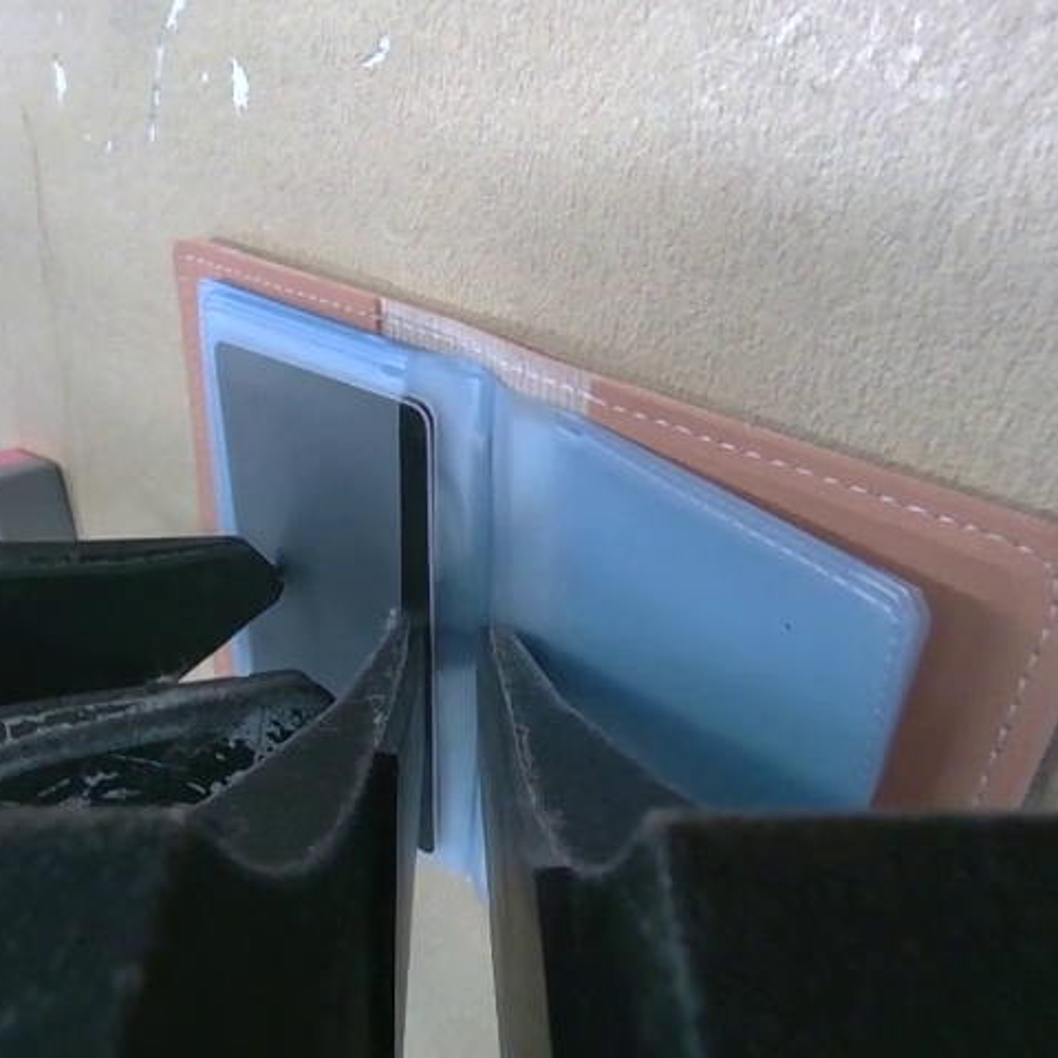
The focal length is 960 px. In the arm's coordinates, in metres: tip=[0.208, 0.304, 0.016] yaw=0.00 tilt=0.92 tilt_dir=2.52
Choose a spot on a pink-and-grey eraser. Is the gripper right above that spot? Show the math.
Pink-and-grey eraser: pixel (3, 492)
Spot straight below the gripper: (462, 637)
Error right in the image ~ -0.179 m
Error up in the image ~ -0.021 m (measured parallel to the ground, though from here the point appears above the landing spot)
Image right, in the arm's axes = (cos(yaw), sin(yaw)) = (cos(0.00), sin(0.00)) = (1.000, 0.000)
Image up, in the arm's axes = (-sin(yaw), cos(yaw)) = (0.000, 1.000)
Move = error right * image right + error up * image up = -0.179 * (1.000, 0.000) + (-0.021) * (0.000, 1.000) = (-0.179, -0.021) m
New position = tip + move = (0.208, 0.304) + (-0.179, -0.021) = (0.029, 0.283) m
Distance to move = sqrt((-0.179)**2 + (-0.021)**2) = 0.180 m
Lined up (within 0.02 m)? 0.180 >= 0.02, so no
